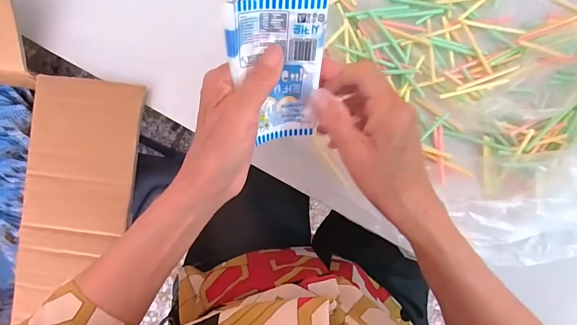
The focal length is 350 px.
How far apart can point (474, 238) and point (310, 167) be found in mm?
168

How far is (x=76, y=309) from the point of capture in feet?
0.795

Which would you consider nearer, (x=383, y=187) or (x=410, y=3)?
(x=383, y=187)

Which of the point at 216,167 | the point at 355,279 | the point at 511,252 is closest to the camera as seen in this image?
the point at 216,167

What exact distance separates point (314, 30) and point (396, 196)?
130mm

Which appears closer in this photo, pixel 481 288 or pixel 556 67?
pixel 481 288

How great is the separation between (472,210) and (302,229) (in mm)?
274

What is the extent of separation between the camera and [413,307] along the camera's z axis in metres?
0.475

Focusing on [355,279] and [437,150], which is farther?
[355,279]

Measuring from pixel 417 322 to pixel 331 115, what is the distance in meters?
0.346

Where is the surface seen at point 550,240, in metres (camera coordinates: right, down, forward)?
(0.248, 0.076, 0.359)

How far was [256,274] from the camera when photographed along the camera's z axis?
0.409 metres

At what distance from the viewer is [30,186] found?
352mm

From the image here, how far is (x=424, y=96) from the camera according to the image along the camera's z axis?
36.4 cm

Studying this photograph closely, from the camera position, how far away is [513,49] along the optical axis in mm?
374

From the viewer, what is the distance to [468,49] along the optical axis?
0.374m

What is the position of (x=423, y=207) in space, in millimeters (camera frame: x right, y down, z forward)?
(96, 34, 262)

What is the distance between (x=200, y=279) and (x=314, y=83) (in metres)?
0.274

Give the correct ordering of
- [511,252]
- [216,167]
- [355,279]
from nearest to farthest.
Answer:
1. [216,167]
2. [511,252]
3. [355,279]

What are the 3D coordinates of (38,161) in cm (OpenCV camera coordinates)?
(-27.5, -0.1, 35.6)

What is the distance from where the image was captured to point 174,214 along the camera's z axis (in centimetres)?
25.1

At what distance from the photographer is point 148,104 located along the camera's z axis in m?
0.373

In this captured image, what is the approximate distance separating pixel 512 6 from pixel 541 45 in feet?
0.161
